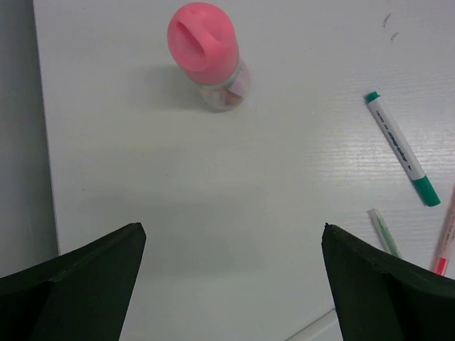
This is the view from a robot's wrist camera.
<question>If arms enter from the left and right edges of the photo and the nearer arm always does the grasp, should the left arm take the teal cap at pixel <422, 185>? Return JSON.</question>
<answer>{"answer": "no"}</answer>
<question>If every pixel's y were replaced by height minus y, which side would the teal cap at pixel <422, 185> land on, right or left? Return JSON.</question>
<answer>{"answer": "right"}</answer>
